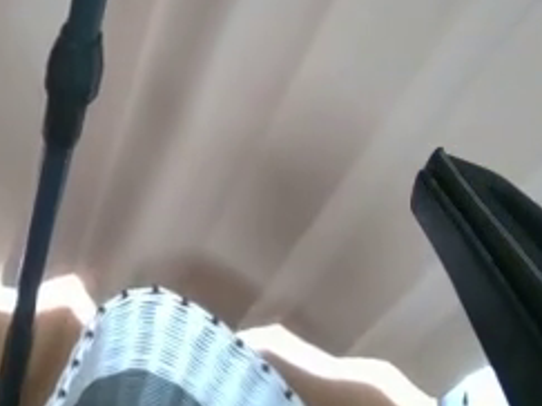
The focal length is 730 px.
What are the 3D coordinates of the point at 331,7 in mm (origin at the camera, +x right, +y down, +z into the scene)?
(52, -180, 697)

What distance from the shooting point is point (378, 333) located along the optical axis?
1200 millimetres

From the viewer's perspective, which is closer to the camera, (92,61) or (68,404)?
(92,61)

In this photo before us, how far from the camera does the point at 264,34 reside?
0.721m

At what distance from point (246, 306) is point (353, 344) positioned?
19.7cm

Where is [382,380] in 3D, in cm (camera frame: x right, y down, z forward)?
(17.6, 29.2, 126.3)

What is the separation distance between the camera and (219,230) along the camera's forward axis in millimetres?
1011

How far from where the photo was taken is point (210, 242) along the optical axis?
1.033m

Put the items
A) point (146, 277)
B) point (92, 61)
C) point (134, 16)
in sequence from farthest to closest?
1. point (146, 277)
2. point (134, 16)
3. point (92, 61)

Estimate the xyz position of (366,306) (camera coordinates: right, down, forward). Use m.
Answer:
(0.136, 0.155, 1.138)

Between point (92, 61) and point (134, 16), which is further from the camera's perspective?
point (134, 16)

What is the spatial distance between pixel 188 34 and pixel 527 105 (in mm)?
347

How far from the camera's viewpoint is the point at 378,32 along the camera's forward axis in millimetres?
731

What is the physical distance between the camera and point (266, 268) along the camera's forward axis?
3.527ft

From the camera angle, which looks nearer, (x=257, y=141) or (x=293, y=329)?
(x=257, y=141)

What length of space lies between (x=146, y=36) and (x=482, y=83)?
0.334m

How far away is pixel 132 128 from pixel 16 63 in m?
0.160

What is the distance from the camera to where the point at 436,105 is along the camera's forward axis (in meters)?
0.803

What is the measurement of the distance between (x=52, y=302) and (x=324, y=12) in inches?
25.91

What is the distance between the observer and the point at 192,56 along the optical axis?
739 mm

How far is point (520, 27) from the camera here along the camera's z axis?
72.2cm

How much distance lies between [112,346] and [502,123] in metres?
0.466

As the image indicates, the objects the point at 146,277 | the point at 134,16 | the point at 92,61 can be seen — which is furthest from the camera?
the point at 146,277
